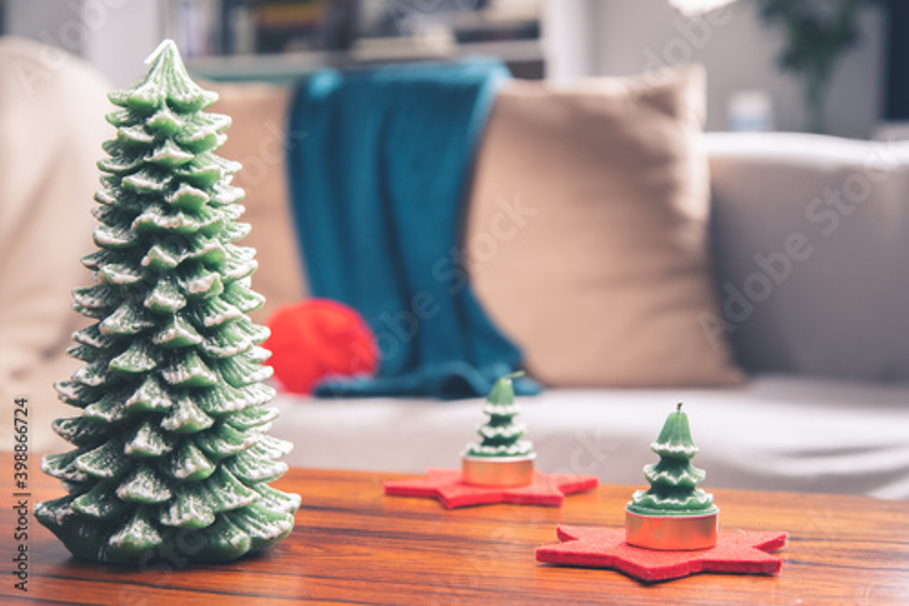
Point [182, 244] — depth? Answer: Close to 0.664 meters.
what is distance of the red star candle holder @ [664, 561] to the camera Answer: 0.651 meters, roughly.
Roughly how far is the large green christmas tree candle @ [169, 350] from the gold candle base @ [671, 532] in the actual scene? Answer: I'd say 0.224 meters.
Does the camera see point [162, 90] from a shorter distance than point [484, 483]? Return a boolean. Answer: True
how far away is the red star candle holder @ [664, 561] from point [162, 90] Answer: I get 0.289 meters.
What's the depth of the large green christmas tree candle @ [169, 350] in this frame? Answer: Roughly 0.661 meters from the viewpoint.
